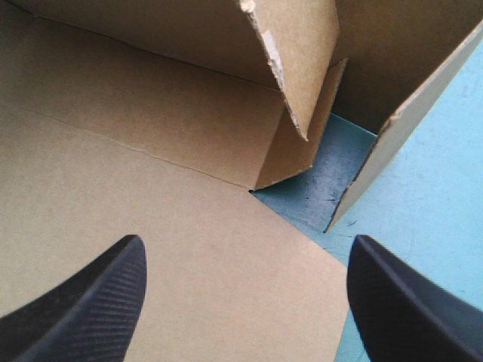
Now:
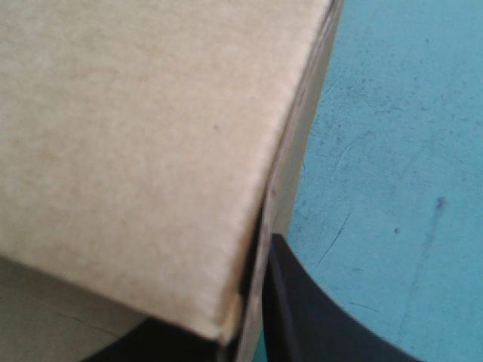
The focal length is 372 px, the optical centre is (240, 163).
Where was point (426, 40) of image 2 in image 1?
out of view
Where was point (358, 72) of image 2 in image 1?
out of view
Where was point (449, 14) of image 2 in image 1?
out of view
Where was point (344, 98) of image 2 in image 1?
out of view
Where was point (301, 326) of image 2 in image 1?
on the gripper
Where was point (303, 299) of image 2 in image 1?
on the gripper
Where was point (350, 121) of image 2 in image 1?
out of view
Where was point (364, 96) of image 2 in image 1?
out of view
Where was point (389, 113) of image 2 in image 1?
out of view
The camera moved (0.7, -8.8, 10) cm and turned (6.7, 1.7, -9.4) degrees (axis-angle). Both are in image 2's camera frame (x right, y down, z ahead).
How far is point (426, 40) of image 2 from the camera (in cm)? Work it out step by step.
Same point in image 1: out of view, so can't triangulate
Depth by eye ≈ 31.5 cm
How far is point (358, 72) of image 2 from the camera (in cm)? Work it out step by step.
Same point in image 1: out of view, so can't triangulate
Depth by eye ≈ 30.4 cm
